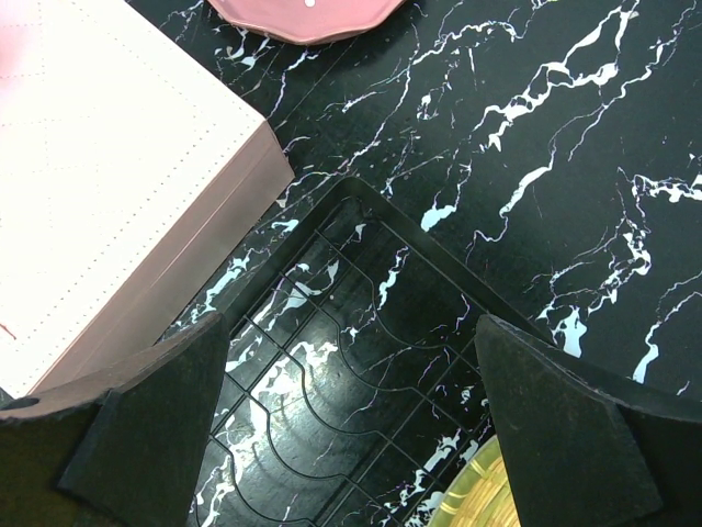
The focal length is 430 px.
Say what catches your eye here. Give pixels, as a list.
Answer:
- flat black wire grid [351, 362]

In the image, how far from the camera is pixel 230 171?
20.7 centimetres

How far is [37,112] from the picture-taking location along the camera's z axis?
199 mm

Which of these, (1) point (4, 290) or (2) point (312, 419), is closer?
(1) point (4, 290)

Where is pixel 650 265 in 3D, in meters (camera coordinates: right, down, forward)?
(0.208, -0.002, 0.299)

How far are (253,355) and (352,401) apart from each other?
0.075 metres

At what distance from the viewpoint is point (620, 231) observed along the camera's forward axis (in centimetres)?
30.1

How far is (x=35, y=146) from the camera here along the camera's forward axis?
197 mm

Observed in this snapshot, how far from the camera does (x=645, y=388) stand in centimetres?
8.3

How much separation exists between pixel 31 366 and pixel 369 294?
0.191 m

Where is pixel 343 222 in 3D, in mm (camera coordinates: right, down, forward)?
(-8, -32, 302)

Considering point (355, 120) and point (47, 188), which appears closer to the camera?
point (47, 188)

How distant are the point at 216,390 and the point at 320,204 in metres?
0.183

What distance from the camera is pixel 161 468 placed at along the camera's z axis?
0.098 meters

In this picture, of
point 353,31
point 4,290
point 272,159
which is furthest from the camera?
point 353,31

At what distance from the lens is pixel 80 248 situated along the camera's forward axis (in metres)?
0.193

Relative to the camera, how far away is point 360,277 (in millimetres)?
300

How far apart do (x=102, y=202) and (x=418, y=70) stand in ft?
0.744
